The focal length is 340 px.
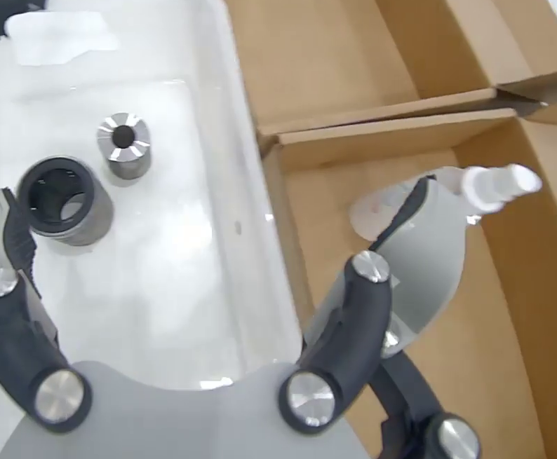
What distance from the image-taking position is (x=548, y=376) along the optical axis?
32.8cm

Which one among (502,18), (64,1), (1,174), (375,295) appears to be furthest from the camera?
(502,18)

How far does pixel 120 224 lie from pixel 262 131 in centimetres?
13.4

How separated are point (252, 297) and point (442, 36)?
29.0 cm

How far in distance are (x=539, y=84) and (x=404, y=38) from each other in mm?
126

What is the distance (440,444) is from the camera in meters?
0.08

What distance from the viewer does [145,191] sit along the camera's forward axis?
26.2cm

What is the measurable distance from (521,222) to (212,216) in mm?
258

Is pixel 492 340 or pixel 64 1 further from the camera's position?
pixel 492 340

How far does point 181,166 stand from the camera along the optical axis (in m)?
0.27

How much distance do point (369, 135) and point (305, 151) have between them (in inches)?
1.86

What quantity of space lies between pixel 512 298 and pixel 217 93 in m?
0.31

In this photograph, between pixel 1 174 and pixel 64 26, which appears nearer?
pixel 64 26

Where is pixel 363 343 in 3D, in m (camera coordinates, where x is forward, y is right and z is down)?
(0.080, 0.017, 0.024)

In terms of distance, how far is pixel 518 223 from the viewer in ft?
1.06

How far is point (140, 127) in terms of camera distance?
218 millimetres

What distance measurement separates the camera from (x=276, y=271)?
188mm

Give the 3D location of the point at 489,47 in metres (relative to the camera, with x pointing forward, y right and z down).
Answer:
(0.316, 0.192, -0.164)

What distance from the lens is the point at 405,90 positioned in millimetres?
349

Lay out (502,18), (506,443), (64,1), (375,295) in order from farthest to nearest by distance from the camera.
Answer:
(502,18)
(506,443)
(64,1)
(375,295)

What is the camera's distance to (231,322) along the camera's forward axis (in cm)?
27.2

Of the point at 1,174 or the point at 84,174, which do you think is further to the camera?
the point at 1,174

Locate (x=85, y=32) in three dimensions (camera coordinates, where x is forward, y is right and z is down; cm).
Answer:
(19.5, -13.5, -13.7)
